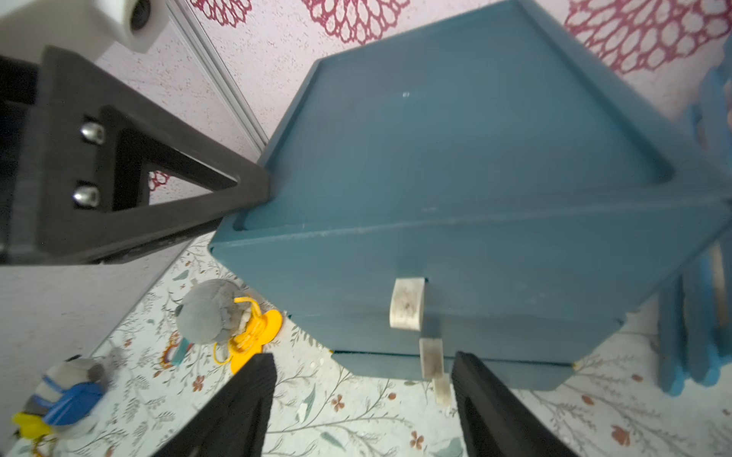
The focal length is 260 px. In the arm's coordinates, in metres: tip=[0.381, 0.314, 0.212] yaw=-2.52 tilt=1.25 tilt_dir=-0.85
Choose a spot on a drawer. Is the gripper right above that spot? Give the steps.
Drawer: pixel (530, 338)
Where the gripper would land: (426, 440)
Offset right in the picture ≈ 0.078 m
Offset up in the picture ≈ 0.030 m
Picture right, in the arm's axes = (cos(yaw), sin(yaw)) = (cos(-2.52), sin(-2.52)) = (-0.813, -0.582)
Picture up, in the arm's axes = (-sin(yaw), cos(yaw)) = (0.582, -0.813)
Move = offset right × picture right + offset up × picture up = 0.078 × (-0.813, -0.582) + 0.030 × (0.582, -0.813) = (-0.046, -0.070) m
Target = tip + move = (0.381, 0.314) + (-0.046, -0.070) = (0.335, 0.244) m
Distance to move = √((-0.046)² + (-0.070)²) = 0.084 m
Lined up (within 0.02 m)? 0.084 ≥ 0.02, so no
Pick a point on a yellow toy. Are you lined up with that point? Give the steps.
Yellow toy: pixel (265, 324)
Where the gripper would land: (426, 440)
Offset right in the picture ≈ -0.198 m
Offset up in the picture ≈ 0.120 m
Picture right, in the arm's axes = (cos(yaw), sin(yaw)) = (cos(-2.52), sin(-2.52)) = (-0.813, -0.582)
Picture up, in the arm's axes = (-sin(yaw), cos(yaw)) = (0.582, -0.813)
Move = offset right × picture right + offset up × picture up = -0.198 × (-0.813, -0.582) + 0.120 × (0.582, -0.813) = (0.231, 0.018) m
Target = tip + move = (0.381, 0.314) + (0.231, 0.018) = (0.612, 0.332) m
Distance to move = √(0.231² + 0.018²) = 0.232 m
Lined up (within 0.02 m)? 0.232 ≥ 0.02, so no
